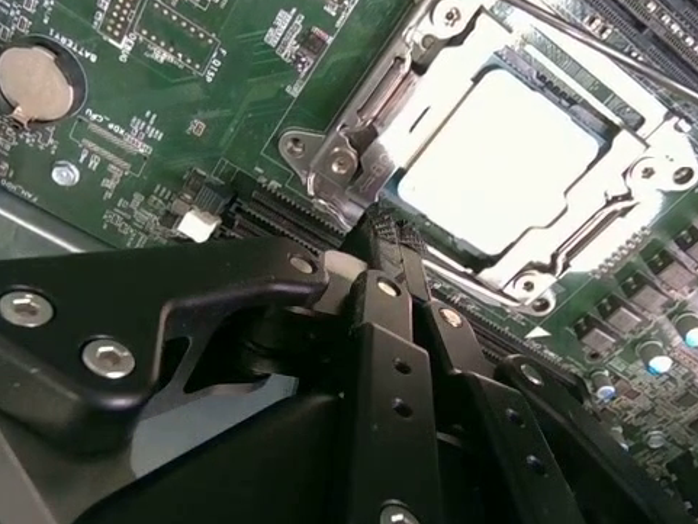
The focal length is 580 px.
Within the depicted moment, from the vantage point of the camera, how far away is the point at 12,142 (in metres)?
0.165

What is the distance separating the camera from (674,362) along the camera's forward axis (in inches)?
7.86

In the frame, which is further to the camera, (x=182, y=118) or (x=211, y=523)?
(x=182, y=118)

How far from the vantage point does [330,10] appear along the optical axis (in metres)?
0.144

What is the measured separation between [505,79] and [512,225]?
0.042 meters

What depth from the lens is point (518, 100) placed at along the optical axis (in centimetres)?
14.5

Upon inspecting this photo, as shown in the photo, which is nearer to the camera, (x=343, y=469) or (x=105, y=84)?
(x=343, y=469)

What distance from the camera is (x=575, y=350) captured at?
0.652 feet

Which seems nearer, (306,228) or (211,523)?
(211,523)

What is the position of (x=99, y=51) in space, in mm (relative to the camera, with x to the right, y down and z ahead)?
(-65, -55, 151)

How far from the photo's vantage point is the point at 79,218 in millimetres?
178

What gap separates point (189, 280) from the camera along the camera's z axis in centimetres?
9.0

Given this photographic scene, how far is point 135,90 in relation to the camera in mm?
156

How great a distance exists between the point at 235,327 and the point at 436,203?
0.077 metres

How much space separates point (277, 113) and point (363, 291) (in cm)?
6.7

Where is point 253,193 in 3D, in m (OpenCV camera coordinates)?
(-0.027, -0.019, 0.165)

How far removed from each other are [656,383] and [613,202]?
82 mm

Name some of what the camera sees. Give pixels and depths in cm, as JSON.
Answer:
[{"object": "pale grey flat cpu", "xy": [498, 158], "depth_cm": 15.4}, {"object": "silvery square metal cpu cover", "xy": [425, 73], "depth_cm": 14.4}]
